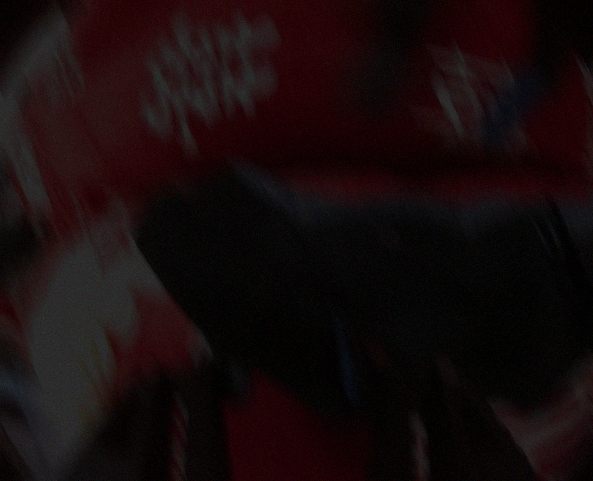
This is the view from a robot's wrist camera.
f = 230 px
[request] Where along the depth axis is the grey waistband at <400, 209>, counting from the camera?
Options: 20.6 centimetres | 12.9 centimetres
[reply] 20.6 centimetres
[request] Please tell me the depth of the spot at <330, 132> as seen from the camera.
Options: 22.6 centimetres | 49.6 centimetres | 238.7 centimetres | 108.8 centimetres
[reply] 22.6 centimetres
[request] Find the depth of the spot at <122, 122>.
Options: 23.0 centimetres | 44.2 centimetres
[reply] 23.0 centimetres
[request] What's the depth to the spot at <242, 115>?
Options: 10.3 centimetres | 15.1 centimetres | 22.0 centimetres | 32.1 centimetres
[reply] 22.0 centimetres
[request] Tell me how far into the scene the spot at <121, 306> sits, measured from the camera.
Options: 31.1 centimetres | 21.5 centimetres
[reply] 21.5 centimetres
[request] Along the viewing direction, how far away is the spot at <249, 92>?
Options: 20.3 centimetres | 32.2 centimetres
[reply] 20.3 centimetres
